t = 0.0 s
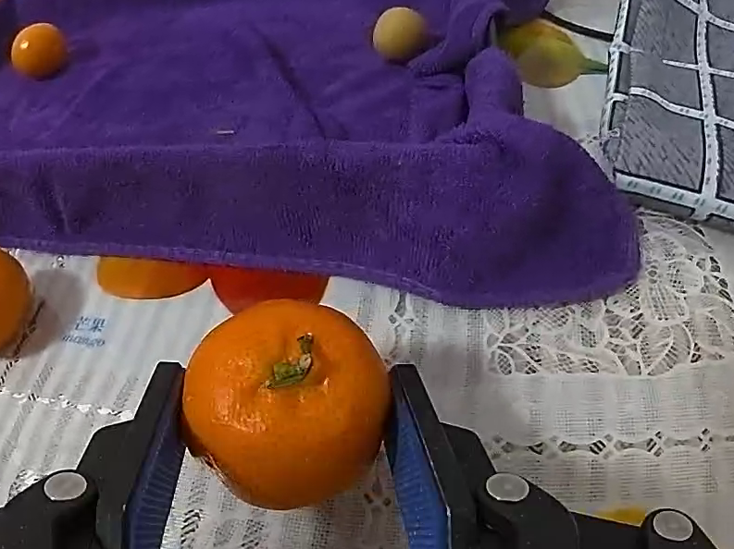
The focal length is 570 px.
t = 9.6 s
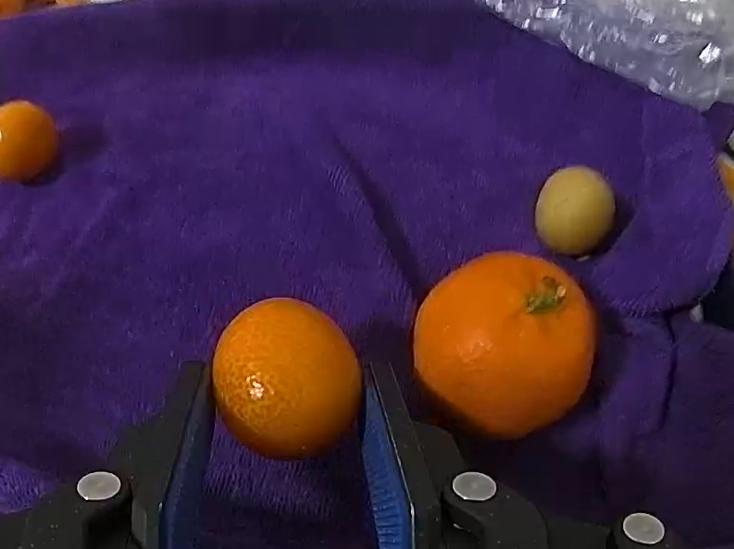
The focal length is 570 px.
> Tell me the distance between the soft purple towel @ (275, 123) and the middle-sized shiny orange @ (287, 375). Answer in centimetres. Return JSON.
{"estimate_cm": 12.7}
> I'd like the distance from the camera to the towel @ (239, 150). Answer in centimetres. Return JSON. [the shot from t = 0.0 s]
{"estimate_cm": 16.0}
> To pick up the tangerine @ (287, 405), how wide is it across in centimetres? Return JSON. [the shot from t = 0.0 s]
{"estimate_cm": 4.1}
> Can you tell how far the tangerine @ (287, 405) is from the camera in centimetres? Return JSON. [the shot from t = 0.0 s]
{"estimate_cm": 9.7}
